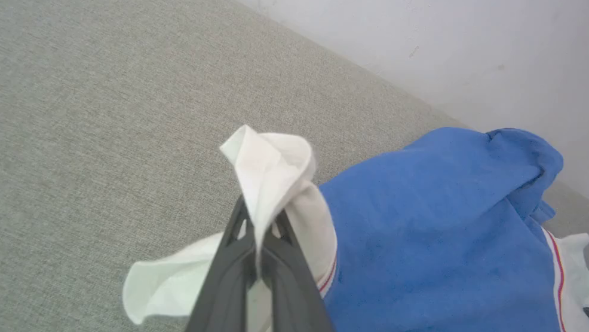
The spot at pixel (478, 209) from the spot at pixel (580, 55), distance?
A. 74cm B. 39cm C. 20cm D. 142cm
B. 39cm
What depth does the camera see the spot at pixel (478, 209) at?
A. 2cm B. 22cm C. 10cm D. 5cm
B. 22cm
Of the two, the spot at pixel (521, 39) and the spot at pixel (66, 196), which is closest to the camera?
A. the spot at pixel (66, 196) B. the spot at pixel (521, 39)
A. the spot at pixel (66, 196)
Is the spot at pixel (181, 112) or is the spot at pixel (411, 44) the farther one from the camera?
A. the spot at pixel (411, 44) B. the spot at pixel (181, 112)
A. the spot at pixel (411, 44)
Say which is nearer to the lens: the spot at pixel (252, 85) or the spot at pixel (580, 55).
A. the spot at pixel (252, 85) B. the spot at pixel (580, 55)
A. the spot at pixel (252, 85)
